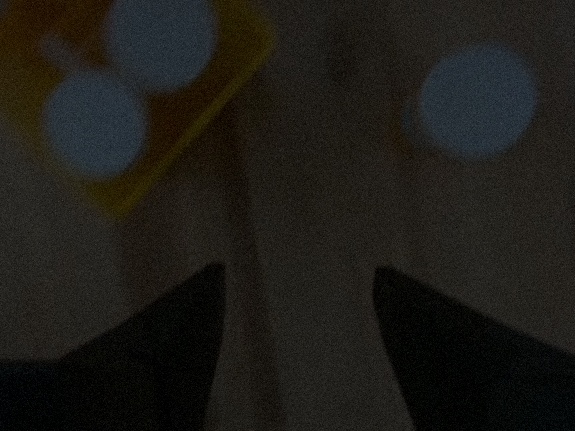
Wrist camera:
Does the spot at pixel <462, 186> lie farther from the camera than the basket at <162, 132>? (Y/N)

Y

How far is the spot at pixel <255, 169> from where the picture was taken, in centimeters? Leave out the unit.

23.0

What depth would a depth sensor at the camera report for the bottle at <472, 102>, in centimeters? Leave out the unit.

16.3

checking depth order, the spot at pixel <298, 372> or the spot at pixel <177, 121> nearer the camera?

spot at pixel <177, 121>

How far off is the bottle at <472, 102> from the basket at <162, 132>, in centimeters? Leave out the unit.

13.5

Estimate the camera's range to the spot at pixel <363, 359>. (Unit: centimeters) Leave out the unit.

24.2

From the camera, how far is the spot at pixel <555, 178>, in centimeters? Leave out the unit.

23.0

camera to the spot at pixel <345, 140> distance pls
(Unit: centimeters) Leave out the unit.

22.8

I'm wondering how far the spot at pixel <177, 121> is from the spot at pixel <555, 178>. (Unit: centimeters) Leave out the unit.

21.3

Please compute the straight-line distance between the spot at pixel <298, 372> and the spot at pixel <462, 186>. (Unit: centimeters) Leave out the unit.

15.1

